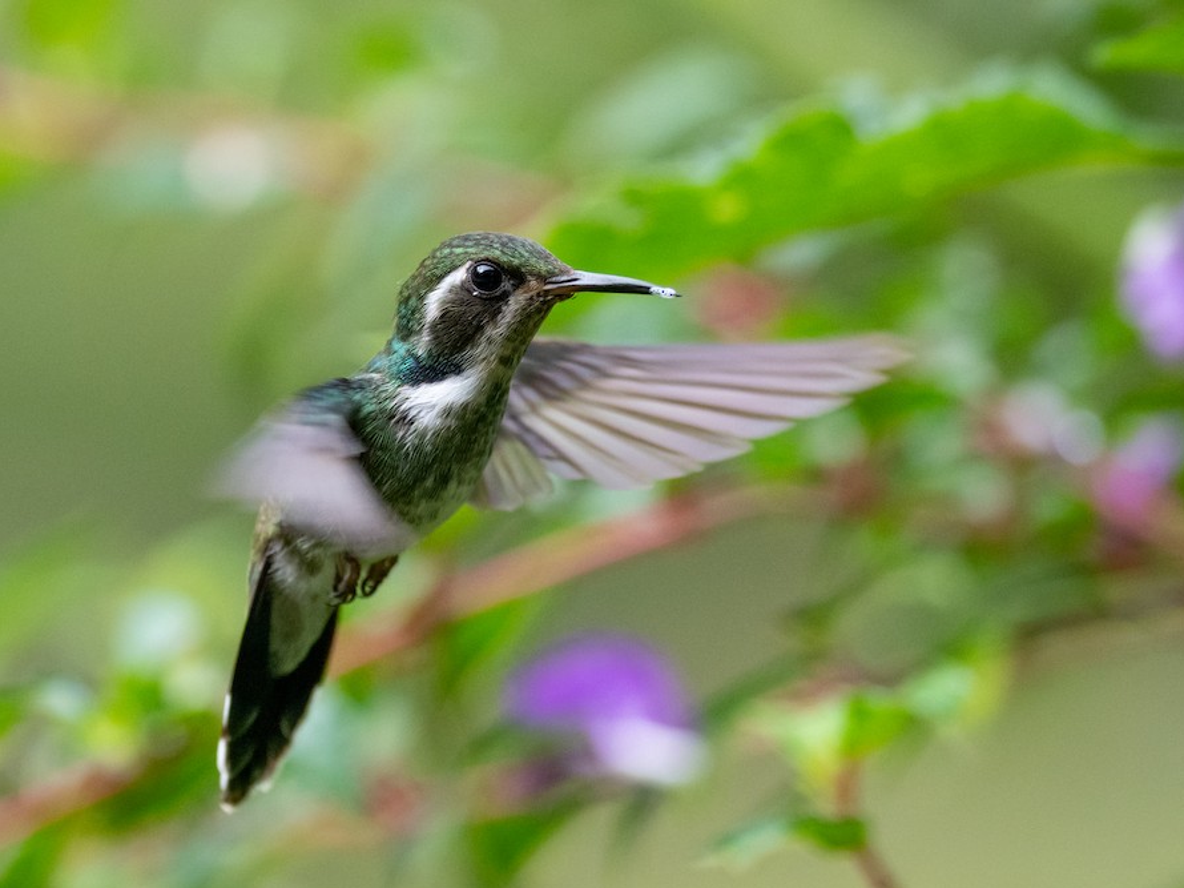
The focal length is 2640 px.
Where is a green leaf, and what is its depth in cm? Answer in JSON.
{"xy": [844, 175], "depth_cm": 32.1}
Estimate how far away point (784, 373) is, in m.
0.301
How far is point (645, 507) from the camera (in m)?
0.401
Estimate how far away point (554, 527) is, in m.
0.417
